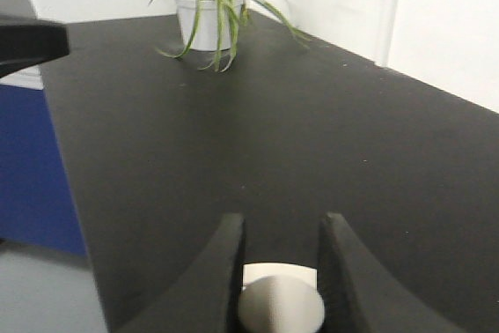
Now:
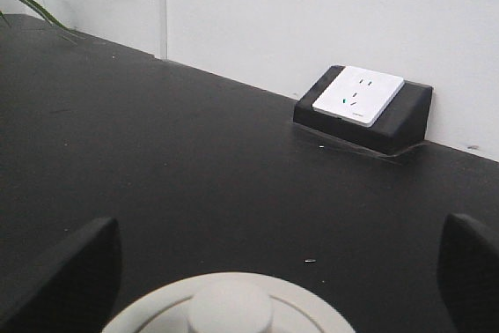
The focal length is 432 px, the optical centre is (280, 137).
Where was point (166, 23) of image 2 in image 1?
[391, 36]
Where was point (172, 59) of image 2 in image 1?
[392, 67]
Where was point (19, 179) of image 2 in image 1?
[355, 186]
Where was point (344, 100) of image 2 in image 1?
out of view
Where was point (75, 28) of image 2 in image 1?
[297, 27]
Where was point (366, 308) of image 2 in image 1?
out of view
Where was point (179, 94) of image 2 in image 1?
[417, 111]
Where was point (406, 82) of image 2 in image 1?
out of view
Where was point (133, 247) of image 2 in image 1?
[453, 249]
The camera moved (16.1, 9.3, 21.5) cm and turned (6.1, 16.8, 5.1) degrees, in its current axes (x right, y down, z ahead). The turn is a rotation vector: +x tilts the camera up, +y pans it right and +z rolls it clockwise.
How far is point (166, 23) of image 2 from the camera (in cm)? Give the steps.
In image 1: (391, 36)
Lens distortion: small
Without the rotation = (391, 36) rotated by (-6.1, -16.8, -5.1) degrees = (254, 82)
Parallax in x = 254 - 166 = 88 px
Pixels from centre = 254 - 280 = -26 px
Depth = (focal length * move right - pixels from centre * move ahead) / parallax = (432 * 16.1 - (-26) * 21.5) / 88 = (6955.2 - (-559)) / 88 = 7514.2 / 88 = 85.4 cm
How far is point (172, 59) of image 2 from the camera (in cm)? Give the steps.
In image 1: (392, 67)
Lens distortion: small
Without the rotation = (392, 67) rotated by (-6.1, -16.8, -5.1) degrees = (258, 111)
Parallax in x = 258 - 172 = 86 px
Pixels from centre = 258 - 280 = -22 px
Depth = (focal length * move right - pixels from centre * move ahead) / parallax = (432 * 16.1 - (-22) * 21.5) / 86 = (6955.2 - (-473)) / 86 = 7428.2 / 86 = 86.4 cm
